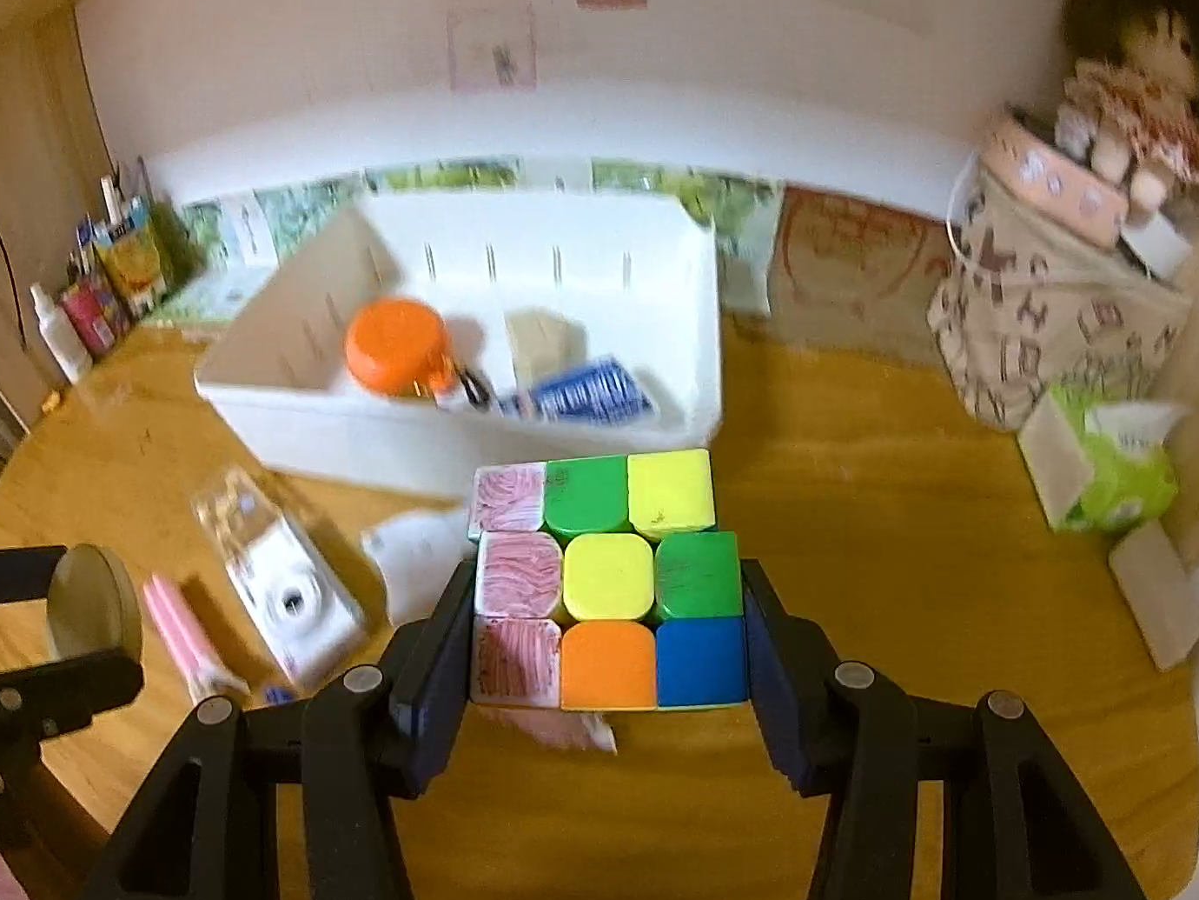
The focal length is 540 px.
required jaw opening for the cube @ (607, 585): 1.8 cm.
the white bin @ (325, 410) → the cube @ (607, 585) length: 21.1 cm.
